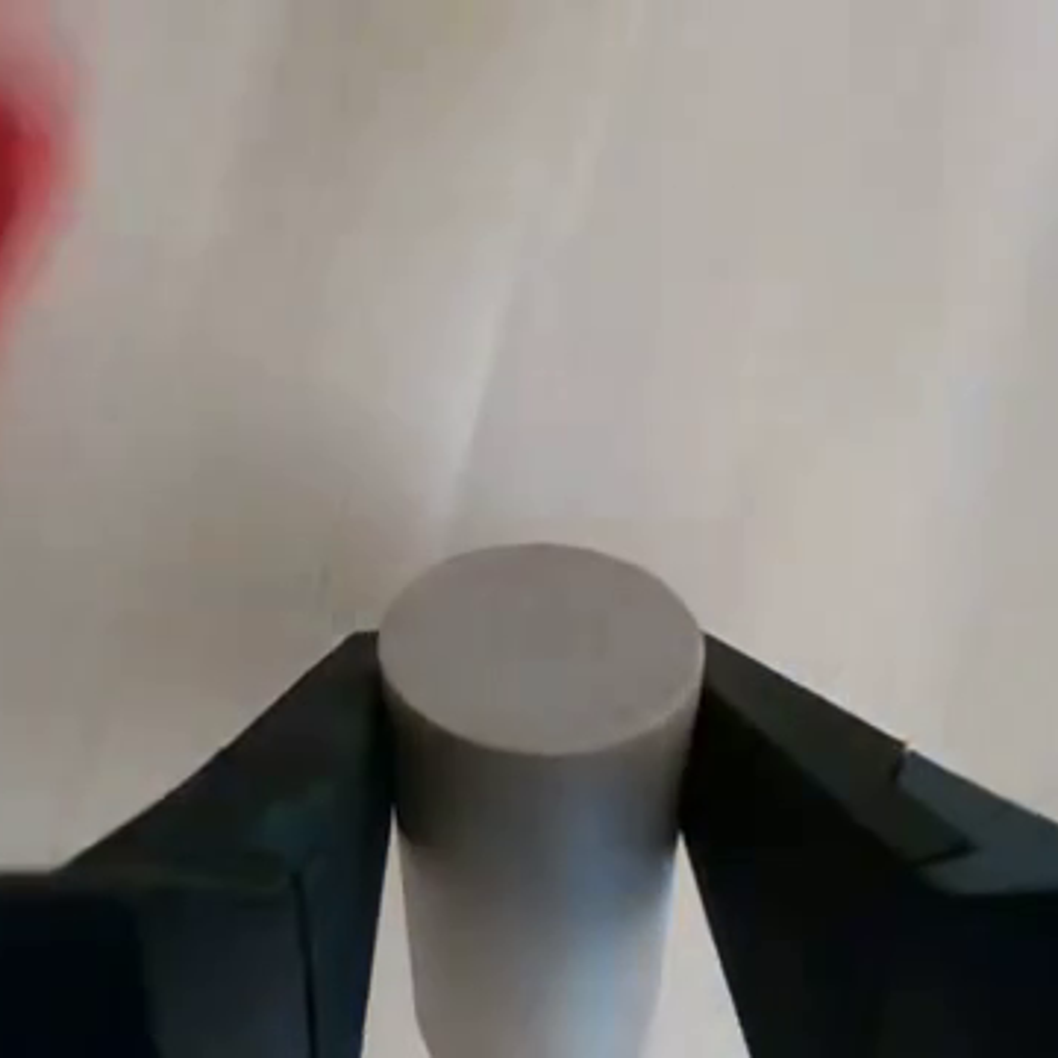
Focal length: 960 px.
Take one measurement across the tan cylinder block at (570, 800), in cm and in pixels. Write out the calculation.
Real span: about 2.5 cm
Endpoints: (398, 800), (677, 800)
Apparent span = 677 - 398 = 279 px
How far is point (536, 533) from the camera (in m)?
0.158
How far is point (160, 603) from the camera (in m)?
0.150
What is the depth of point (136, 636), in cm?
15.0
